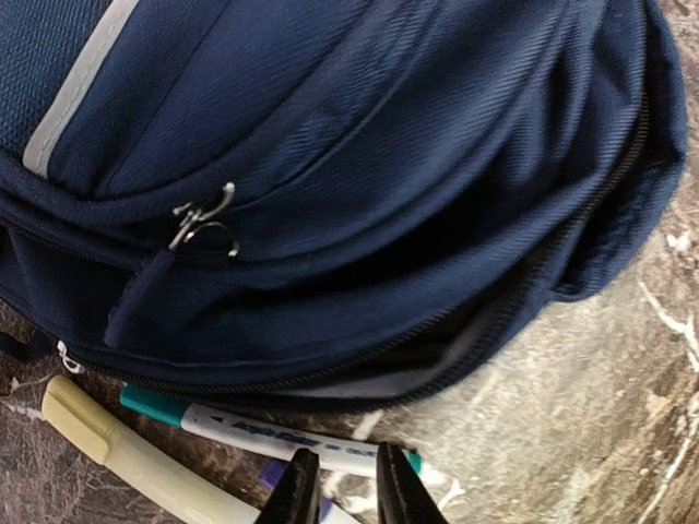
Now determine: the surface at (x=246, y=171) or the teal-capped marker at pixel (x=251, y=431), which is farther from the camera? teal-capped marker at pixel (x=251, y=431)
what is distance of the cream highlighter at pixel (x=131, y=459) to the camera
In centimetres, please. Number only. 12.5
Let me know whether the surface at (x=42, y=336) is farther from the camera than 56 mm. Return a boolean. true
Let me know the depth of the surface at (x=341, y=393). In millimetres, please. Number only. 88
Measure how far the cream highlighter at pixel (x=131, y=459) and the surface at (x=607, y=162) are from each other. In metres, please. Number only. 0.190
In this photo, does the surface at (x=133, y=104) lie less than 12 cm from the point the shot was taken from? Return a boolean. true
